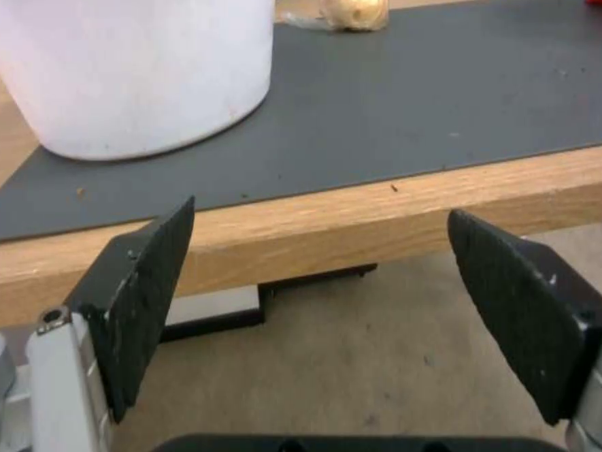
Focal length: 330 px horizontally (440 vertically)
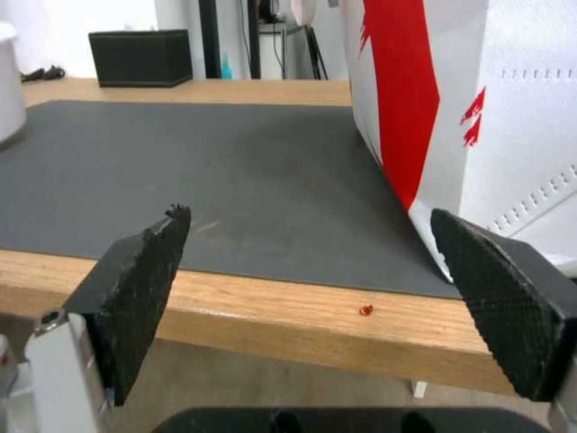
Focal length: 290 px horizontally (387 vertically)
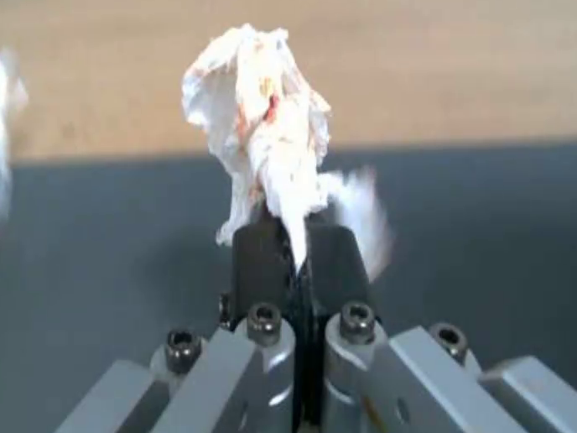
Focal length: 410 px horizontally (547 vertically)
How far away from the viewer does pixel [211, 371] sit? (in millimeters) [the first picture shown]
1038 mm
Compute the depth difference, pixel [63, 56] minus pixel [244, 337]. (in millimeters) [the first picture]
-926 mm
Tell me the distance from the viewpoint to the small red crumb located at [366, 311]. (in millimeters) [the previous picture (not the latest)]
177 mm
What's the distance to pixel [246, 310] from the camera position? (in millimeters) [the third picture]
102 mm
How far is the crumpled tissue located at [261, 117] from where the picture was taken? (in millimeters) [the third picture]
136 mm
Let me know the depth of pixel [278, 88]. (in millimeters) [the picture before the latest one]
698 mm
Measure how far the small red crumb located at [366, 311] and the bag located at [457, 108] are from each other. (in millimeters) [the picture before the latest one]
104 mm
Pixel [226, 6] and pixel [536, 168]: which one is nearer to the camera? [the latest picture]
pixel [536, 168]
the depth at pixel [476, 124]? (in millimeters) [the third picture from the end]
233 mm
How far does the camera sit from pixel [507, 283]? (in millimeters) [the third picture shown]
224 mm
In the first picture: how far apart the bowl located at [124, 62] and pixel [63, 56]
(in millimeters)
33 mm
